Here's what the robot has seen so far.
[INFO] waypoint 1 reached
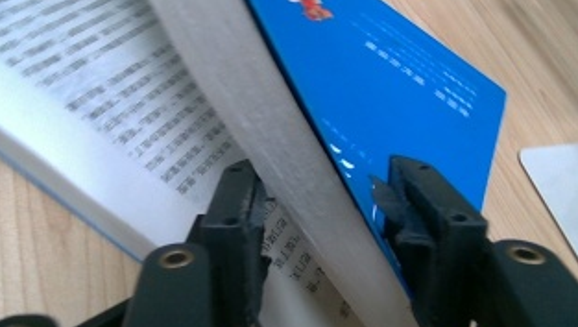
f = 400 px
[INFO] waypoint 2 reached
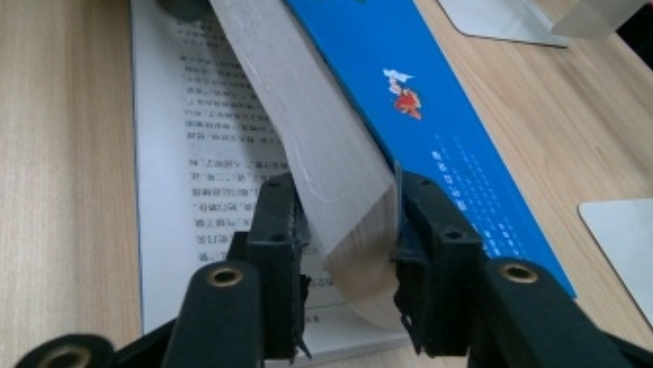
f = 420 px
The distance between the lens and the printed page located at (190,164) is 17.3 cm.
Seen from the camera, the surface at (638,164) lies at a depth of 31.9 cm.
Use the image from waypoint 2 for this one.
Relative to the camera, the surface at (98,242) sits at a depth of 14.9 cm.
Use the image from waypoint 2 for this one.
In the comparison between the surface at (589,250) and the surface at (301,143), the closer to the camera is the surface at (301,143).
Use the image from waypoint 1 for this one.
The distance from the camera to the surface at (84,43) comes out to 15.5 cm.
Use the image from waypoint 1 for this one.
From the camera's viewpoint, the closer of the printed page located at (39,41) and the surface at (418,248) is the surface at (418,248).
